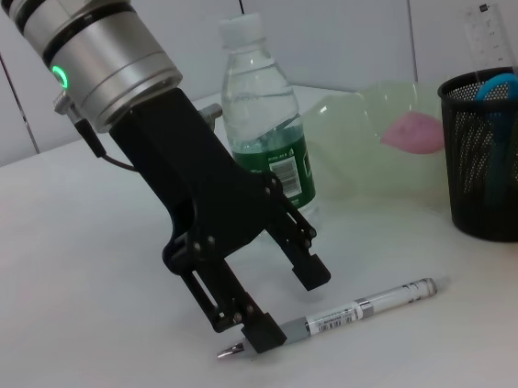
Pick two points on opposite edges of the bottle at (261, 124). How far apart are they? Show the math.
Actual size ≈ 5.7 cm
Endpoints: (226, 131), (300, 117)
Size in pixels = √((300 − 226)² + (131 − 117)²) = 75 px
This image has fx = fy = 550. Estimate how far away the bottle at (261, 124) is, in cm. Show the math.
Depth = focal length × actual size ÷ size in pixels = 550 × 5.7 ÷ 75 = 41.8 cm
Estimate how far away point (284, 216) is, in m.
0.335
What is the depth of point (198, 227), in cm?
27.6
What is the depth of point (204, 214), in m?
0.279
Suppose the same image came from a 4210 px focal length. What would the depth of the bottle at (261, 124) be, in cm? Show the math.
Depth = focal length × actual size ÷ size in pixels = 4210 × 5.7 ÷ 75 = 320.0 cm
